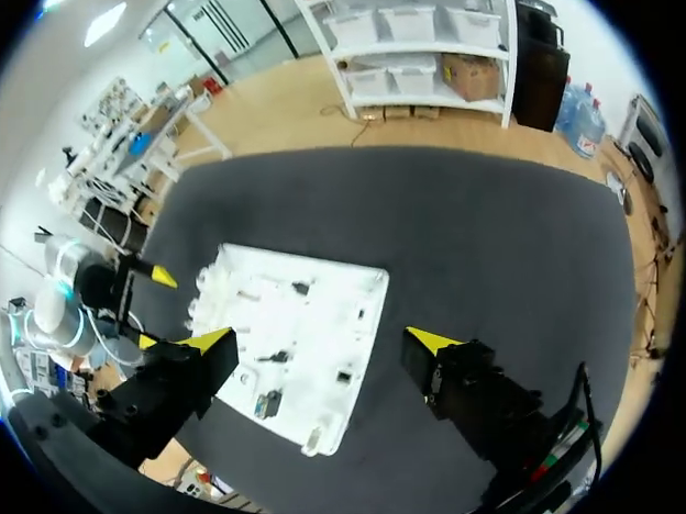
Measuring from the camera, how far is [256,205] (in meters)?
0.398

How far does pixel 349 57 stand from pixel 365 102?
1.137 ft

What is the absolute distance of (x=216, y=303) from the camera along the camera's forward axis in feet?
1.082

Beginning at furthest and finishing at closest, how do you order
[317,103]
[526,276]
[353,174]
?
[317,103] > [353,174] > [526,276]

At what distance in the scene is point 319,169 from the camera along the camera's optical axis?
383 mm

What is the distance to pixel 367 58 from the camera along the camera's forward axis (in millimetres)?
1094

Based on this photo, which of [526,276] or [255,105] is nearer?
[526,276]

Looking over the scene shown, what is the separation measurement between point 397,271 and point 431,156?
196 millimetres

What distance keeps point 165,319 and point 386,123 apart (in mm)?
1550

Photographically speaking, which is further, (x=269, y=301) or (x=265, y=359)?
(x=269, y=301)

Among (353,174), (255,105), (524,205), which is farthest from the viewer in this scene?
(255,105)

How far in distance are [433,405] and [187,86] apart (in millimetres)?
4072

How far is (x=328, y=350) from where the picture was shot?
264mm

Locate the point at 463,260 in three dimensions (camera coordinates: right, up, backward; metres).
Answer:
(0.148, -0.005, -0.259)

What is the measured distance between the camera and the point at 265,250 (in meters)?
0.354

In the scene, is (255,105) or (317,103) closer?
(317,103)

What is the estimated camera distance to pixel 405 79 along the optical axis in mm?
1074

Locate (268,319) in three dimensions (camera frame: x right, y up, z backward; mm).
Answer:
(-101, -86, -300)

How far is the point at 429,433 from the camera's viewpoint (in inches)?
7.78

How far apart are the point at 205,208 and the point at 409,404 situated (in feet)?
1.746

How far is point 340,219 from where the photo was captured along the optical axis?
13.12 inches

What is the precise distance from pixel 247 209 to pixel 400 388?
15.06 inches

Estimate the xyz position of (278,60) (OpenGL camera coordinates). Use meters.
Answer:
(-0.843, 2.722, -2.270)
